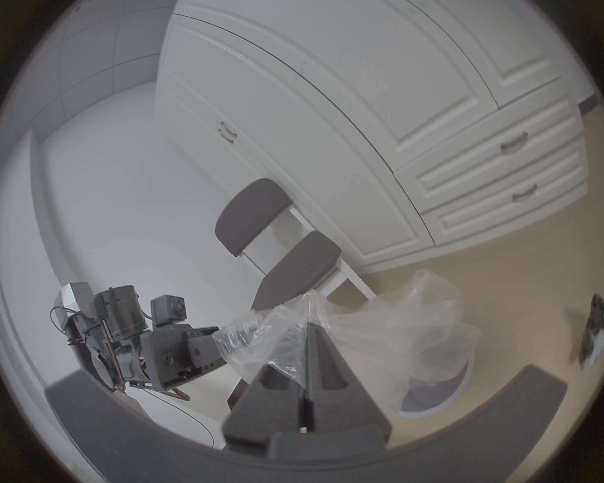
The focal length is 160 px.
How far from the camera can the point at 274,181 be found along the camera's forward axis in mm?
730

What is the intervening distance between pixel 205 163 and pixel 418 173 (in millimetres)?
1089

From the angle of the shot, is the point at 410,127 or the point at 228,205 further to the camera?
the point at 228,205

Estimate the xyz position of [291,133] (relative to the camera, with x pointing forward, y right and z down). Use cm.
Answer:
(53.1, -3.9, -39.9)

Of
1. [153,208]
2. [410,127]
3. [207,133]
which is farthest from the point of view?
[153,208]

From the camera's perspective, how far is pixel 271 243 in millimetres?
1120

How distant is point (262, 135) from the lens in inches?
22.91

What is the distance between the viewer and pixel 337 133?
463 millimetres

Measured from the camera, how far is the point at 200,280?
885mm

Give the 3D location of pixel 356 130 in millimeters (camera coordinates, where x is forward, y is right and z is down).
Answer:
(432, 170, -345)

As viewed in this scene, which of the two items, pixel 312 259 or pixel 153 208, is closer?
pixel 312 259

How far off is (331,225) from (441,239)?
48.4cm

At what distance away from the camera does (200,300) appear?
86.0cm

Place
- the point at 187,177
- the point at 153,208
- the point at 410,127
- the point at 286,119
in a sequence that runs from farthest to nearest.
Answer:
the point at 187,177 > the point at 153,208 > the point at 286,119 > the point at 410,127

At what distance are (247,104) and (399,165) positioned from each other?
1.988ft

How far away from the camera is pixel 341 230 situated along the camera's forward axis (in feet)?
2.48

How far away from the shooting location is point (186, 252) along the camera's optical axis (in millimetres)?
864

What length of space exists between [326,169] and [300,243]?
0.33m

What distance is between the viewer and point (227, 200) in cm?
104.1

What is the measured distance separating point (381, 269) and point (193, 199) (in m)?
1.22

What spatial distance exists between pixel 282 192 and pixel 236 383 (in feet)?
3.90

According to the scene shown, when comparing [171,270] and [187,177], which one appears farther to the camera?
[187,177]

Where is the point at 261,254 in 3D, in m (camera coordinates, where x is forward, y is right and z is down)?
(1.124, -0.283, 0.089)
